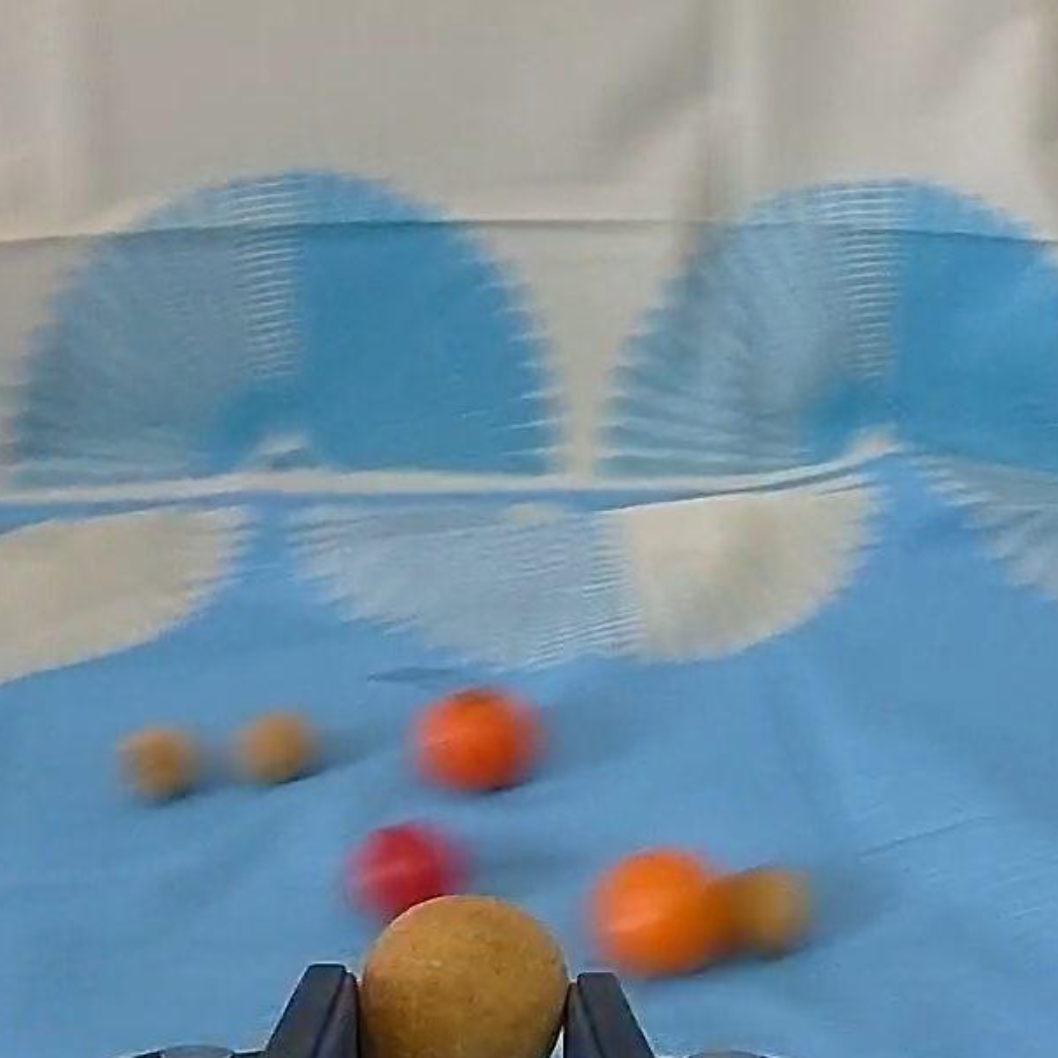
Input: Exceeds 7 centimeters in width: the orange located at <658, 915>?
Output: no
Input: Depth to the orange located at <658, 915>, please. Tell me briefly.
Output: The distance between the lens and the orange located at <658, 915> is 359 millimeters.
